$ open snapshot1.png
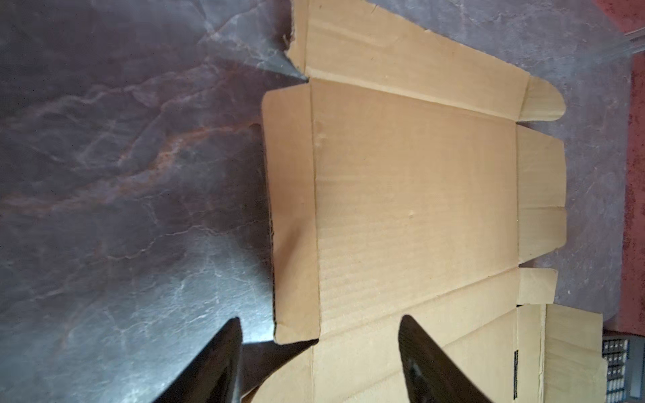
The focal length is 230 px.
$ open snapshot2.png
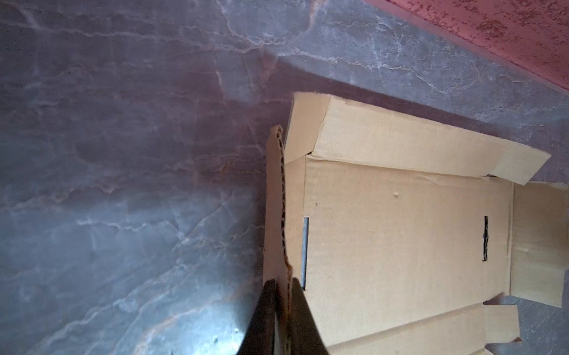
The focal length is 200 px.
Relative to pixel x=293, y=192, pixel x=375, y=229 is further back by 29 mm.
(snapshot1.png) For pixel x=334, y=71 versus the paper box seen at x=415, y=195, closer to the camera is pixel x=334, y=71.
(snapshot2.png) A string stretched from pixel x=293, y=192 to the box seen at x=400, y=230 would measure 126 mm.
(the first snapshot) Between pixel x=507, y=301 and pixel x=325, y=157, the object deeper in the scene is pixel x=507, y=301.
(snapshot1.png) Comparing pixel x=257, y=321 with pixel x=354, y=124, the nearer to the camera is pixel x=257, y=321.
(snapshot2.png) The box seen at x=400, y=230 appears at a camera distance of 206 mm.
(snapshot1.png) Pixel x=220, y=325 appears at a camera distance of 129 mm.
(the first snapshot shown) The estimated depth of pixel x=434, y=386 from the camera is 66 mm.
